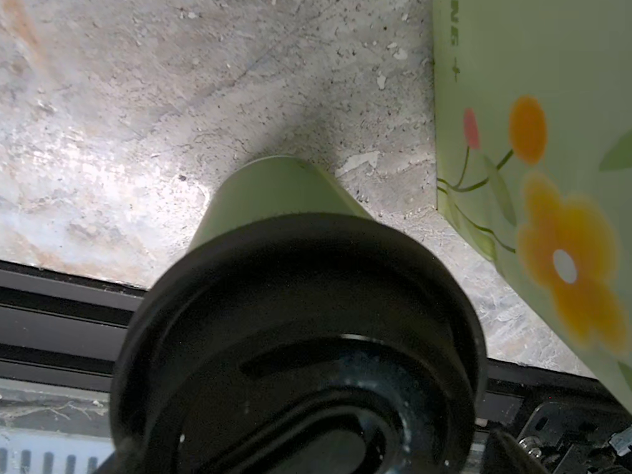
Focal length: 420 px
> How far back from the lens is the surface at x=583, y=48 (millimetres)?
88 mm
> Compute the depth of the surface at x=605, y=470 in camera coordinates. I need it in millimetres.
285 mm
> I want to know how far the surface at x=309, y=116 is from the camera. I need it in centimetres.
18 cm
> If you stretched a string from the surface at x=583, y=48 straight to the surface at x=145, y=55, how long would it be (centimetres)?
15 cm
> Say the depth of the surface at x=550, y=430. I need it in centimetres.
28 cm
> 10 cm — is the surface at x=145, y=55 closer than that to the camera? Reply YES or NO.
NO
